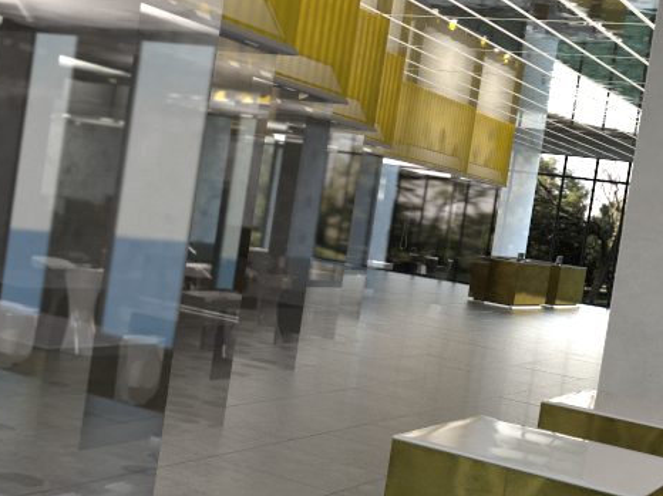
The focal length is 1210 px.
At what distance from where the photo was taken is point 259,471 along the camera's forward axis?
1083 centimetres

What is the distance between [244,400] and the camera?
47.3ft

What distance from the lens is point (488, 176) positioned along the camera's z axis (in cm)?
4019

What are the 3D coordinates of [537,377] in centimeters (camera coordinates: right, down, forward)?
(337, 221, 2223)

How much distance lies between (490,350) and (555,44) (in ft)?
20.5

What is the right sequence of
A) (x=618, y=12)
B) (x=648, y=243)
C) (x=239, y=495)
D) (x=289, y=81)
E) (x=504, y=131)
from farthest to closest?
(x=504, y=131) → (x=618, y=12) → (x=289, y=81) → (x=648, y=243) → (x=239, y=495)

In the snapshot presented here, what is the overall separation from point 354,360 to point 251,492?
10.3 m

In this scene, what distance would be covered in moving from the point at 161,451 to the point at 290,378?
6.07 metres

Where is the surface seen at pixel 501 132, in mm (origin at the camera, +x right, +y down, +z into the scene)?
(5176, -3673, 40696)

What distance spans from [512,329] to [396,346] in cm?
967

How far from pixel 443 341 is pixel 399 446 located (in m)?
19.0

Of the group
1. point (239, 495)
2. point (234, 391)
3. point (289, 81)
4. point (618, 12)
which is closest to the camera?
point (239, 495)

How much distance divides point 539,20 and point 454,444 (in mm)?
15001

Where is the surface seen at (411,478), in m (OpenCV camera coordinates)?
(0.41, 1.28, 7.05)

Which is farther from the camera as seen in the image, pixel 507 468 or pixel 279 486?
pixel 279 486

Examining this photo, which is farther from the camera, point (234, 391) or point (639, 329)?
point (234, 391)

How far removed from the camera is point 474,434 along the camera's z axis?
25.1 feet

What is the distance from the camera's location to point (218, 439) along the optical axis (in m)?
11.8

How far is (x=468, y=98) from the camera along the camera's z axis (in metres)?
35.0

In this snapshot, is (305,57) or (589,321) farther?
(589,321)

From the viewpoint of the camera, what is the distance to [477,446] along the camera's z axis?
7217mm

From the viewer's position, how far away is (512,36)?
23176mm

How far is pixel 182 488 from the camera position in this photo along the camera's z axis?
9.67 metres
